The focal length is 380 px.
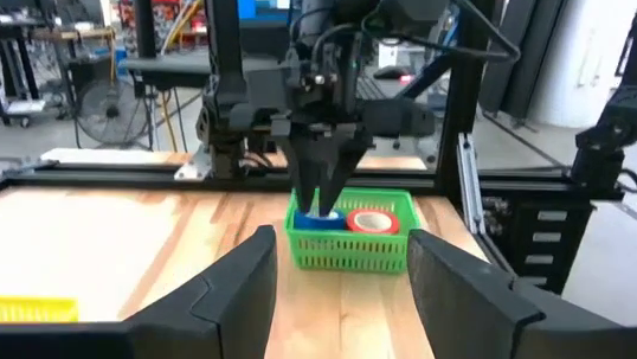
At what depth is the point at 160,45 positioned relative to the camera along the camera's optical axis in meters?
1.006

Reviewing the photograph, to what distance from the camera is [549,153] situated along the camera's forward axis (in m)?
3.153

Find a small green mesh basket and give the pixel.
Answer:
(353, 243)

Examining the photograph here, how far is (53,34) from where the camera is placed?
3.563m

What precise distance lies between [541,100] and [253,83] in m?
4.106

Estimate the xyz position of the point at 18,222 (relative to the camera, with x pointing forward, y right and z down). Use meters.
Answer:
(0.525, -0.424, 0.060)

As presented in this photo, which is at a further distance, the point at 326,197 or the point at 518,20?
the point at 518,20

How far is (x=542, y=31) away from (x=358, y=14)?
3816 millimetres

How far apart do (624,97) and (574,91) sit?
3610 mm

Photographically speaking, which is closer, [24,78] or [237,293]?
[237,293]

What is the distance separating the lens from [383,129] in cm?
32.8

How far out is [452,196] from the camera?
2.041 ft

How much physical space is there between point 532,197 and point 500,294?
64.9cm

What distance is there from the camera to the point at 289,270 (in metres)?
0.451

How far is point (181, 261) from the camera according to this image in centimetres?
45.8

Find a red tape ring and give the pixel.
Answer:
(372,222)

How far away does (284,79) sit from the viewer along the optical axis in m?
0.305

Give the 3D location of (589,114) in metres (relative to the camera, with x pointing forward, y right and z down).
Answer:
(3.593, 2.514, -0.606)

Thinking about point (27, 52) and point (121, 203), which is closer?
point (121, 203)
